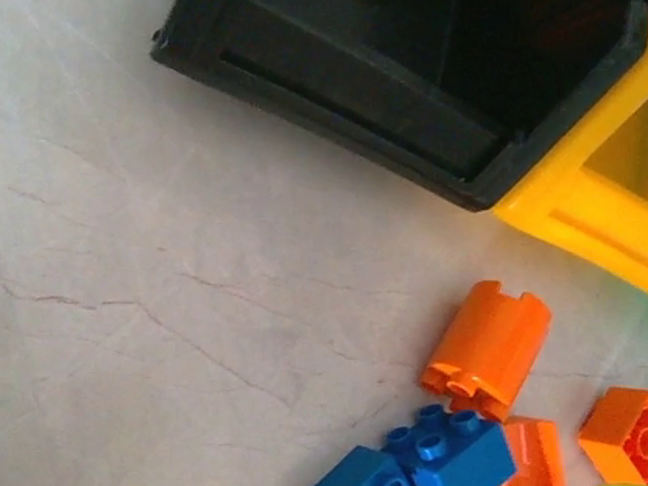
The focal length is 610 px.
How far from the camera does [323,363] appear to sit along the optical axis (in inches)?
8.13

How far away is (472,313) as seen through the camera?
22.1cm

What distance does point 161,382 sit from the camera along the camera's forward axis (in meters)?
0.176

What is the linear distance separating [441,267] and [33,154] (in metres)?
0.150

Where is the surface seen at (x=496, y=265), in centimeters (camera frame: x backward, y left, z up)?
(-25.5, -6.9, -1.0)

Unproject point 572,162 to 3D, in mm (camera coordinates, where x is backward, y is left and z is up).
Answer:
(-201, -78, 25)

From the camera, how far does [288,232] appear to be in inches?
8.08

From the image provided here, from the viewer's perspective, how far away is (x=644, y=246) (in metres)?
0.240

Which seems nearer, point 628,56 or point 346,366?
point 628,56

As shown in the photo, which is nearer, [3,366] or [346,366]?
[3,366]

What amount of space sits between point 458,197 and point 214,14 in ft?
0.322

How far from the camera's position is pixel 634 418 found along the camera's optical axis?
0.255m

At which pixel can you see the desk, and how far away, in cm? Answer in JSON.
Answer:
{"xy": [17, 221], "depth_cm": 16.1}

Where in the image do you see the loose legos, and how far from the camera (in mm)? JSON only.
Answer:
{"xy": [401, 483], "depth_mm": 191}

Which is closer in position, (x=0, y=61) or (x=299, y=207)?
(x=0, y=61)

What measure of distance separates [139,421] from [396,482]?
0.271ft

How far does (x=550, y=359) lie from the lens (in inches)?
10.49

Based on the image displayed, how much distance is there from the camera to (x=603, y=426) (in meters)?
0.261

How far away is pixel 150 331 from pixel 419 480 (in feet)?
0.323
